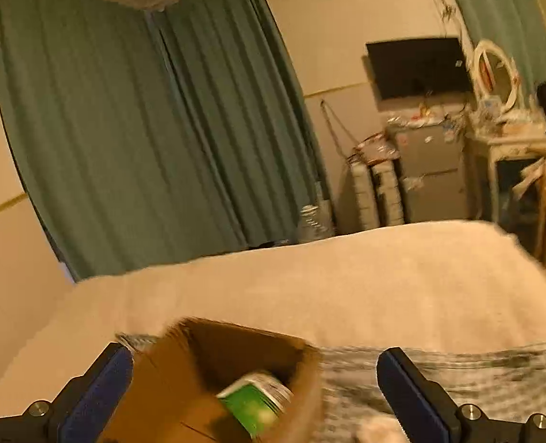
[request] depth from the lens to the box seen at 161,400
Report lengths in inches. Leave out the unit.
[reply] 13.7
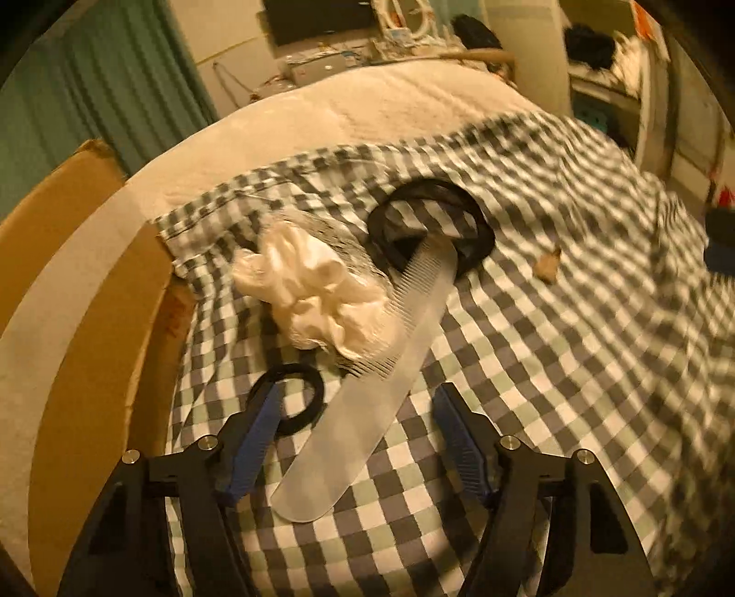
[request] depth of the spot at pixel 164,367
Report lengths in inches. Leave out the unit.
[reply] 5.8
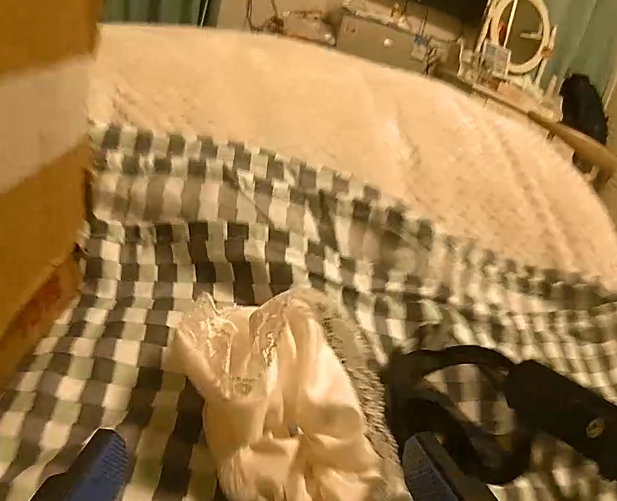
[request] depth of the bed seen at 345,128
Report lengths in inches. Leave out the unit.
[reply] 11.1
